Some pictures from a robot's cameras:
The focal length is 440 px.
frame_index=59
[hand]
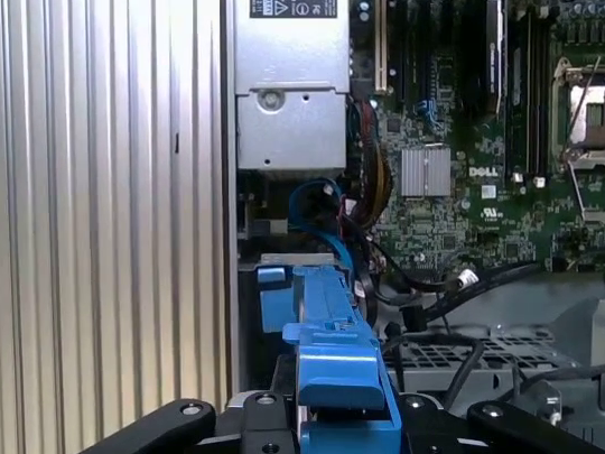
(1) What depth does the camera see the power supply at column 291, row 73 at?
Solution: Roughly 10.0 in.
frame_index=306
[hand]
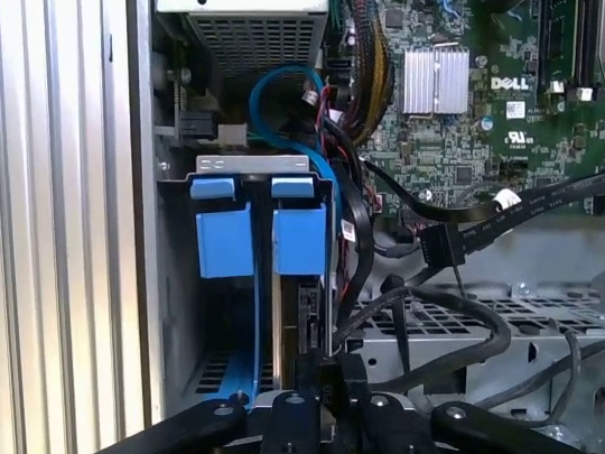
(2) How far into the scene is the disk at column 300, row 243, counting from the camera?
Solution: Roughly 6.9 in.
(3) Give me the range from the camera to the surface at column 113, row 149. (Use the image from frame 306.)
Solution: Roughly 12.6 in.
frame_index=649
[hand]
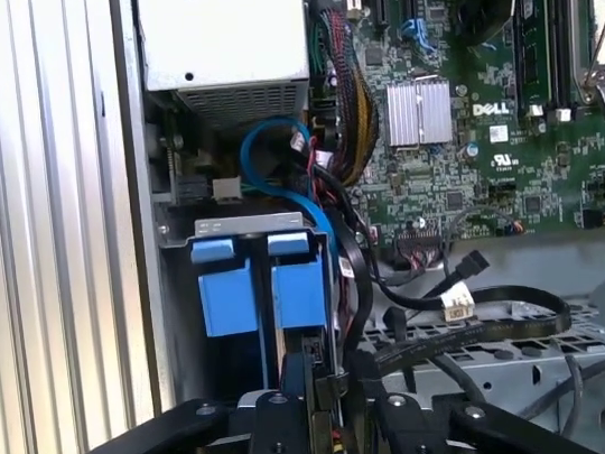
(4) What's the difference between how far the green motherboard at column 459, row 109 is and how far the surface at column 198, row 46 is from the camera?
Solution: Roughly 5.9 in.
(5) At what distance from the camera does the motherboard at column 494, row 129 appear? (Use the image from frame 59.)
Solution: Roughly 15.8 in.
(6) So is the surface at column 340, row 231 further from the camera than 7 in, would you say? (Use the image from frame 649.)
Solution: Yes.
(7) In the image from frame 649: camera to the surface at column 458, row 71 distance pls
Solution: Roughly 12.4 in.
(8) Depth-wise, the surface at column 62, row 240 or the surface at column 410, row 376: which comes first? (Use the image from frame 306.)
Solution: The surface at column 410, row 376.
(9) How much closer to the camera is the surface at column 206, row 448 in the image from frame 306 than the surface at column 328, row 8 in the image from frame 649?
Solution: 5.6 in.
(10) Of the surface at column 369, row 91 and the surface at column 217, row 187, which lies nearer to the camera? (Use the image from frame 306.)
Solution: The surface at column 217, row 187.
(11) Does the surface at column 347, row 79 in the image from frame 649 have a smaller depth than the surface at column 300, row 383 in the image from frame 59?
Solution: No.
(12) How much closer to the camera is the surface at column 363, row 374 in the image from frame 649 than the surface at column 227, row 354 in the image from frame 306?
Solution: 5.5 in.
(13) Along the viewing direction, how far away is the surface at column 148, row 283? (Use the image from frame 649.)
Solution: Roughly 6.6 in.
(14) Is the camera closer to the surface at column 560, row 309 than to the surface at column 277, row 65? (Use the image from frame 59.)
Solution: No.
